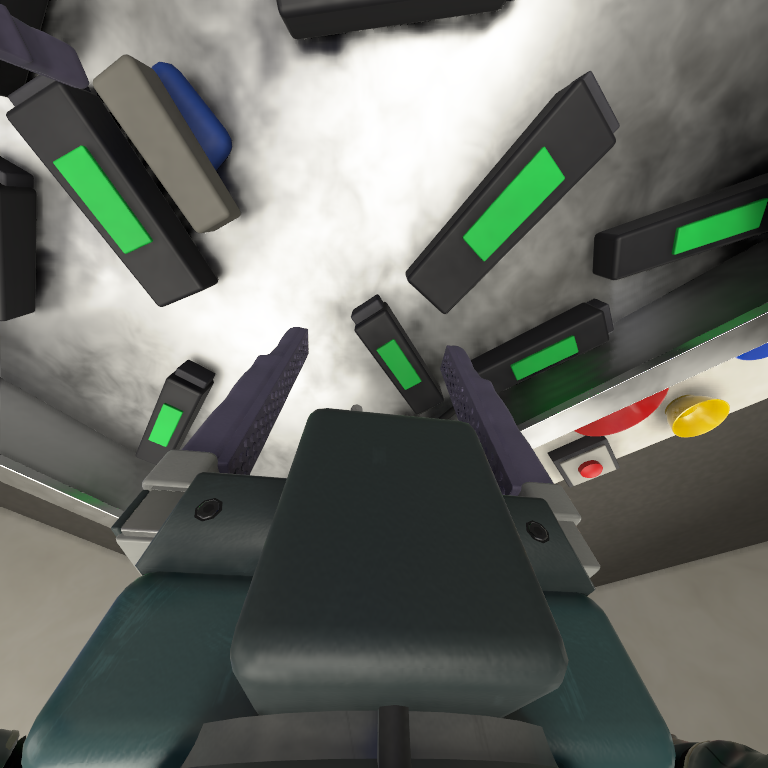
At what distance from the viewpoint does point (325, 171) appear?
0.36 meters

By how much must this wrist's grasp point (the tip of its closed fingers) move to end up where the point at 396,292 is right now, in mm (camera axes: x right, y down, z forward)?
(24, -124, 272)

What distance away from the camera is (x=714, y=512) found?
2.05 metres

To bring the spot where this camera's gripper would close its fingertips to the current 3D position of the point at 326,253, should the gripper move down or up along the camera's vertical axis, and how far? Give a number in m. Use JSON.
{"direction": "up", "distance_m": 0.171}

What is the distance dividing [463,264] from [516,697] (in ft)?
1.33

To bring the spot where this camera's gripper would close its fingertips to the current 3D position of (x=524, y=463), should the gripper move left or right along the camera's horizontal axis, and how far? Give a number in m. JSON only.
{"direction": "right", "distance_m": 0.049}

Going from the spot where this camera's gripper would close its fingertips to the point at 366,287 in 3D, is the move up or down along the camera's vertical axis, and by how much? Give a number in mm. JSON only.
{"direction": "up", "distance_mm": 130}

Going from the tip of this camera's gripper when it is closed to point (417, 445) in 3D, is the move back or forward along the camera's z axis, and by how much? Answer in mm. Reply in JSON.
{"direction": "back", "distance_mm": 122}

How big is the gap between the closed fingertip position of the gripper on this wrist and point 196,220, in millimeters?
311

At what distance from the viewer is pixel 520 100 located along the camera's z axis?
0.32 m

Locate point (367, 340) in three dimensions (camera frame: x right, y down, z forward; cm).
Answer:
(-2.6, -6.7, 43.0)

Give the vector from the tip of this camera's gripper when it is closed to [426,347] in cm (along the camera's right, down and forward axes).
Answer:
(7.9, -4.4, 32.5)

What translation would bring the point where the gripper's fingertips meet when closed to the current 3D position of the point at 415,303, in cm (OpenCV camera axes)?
(5.5, -10.9, 28.2)

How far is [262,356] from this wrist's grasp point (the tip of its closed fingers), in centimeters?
6.6

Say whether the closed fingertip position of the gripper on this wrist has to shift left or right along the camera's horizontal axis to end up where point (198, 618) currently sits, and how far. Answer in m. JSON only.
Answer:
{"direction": "left", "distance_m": 0.022}

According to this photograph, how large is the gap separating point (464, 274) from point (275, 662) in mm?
412

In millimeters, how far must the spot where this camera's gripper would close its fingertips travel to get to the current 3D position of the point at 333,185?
317

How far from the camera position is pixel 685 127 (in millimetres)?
336

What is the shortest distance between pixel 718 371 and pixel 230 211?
0.89 m

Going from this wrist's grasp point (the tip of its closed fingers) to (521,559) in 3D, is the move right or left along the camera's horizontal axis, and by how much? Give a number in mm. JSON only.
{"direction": "right", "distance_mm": 20}
